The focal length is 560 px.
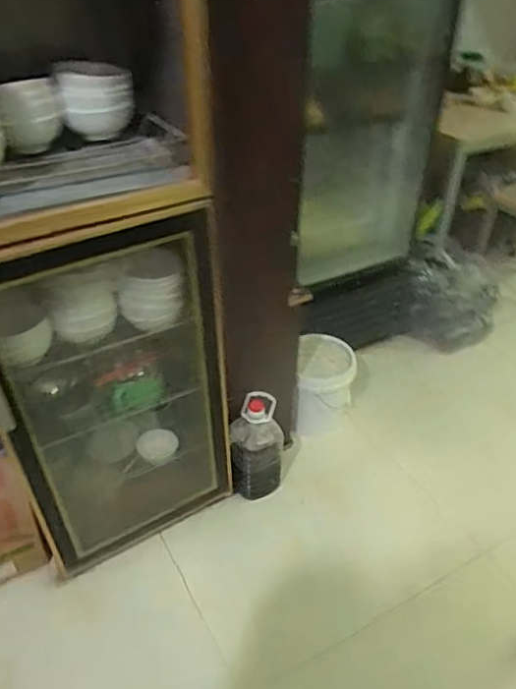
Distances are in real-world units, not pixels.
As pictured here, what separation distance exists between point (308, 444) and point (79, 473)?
2.450ft

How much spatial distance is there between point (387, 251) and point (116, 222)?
1.293 m

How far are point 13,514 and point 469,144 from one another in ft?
7.246

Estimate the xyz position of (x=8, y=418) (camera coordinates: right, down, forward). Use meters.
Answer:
(-0.484, 0.143, 1.081)

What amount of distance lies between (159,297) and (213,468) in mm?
613

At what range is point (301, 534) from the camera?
1669mm

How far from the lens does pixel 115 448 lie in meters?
1.603

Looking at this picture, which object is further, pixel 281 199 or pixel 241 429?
pixel 241 429

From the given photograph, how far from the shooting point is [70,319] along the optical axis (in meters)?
1.201

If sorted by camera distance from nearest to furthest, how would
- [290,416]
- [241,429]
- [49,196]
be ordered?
1. [49,196]
2. [241,429]
3. [290,416]

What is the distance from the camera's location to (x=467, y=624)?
54.74 inches

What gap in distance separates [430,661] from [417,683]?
0.062 metres

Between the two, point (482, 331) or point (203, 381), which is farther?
point (482, 331)

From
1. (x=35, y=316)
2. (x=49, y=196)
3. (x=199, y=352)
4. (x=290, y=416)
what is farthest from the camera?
(x=290, y=416)

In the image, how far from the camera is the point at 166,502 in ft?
5.290

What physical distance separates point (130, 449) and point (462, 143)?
1.818 metres

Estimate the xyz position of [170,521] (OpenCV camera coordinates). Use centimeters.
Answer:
(-26.0, 52.6, 164.2)

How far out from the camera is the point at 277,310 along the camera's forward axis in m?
1.769

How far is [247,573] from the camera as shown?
5.216 feet

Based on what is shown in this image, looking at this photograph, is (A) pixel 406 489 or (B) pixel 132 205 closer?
(B) pixel 132 205

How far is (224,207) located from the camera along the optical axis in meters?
1.502

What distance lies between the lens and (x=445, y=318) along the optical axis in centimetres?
238.7

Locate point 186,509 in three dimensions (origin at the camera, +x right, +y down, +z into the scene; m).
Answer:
(-0.214, 0.492, 1.646)
